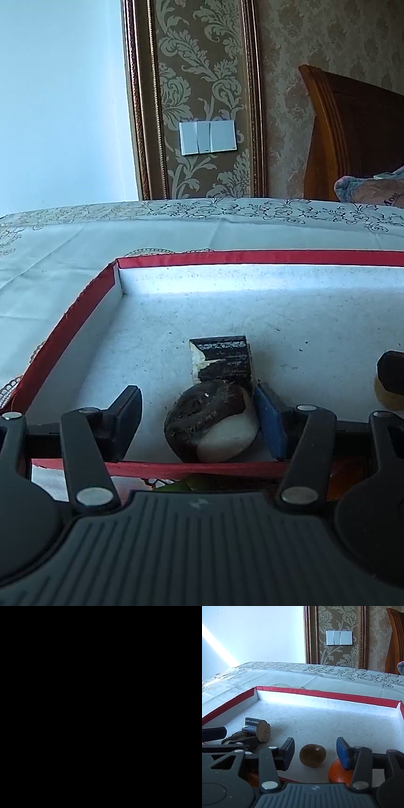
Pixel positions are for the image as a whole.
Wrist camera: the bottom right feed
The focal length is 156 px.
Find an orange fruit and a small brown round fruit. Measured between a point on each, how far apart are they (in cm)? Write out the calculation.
Orange fruit: at (337, 772), depth ~ 12.5 cm
Small brown round fruit: at (312, 755), depth ~ 17.3 cm
Gap across the image ~ 2.2 cm
Depth gap = 17.3 - 12.5 = 4.8 cm
Distance = sqrt(gap across the image**2 + depth gap**2) = sqrt(2.2**2 + 4.8**2) = 5.3 cm
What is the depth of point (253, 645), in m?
0.838
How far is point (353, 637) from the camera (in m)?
0.915
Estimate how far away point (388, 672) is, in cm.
109.2
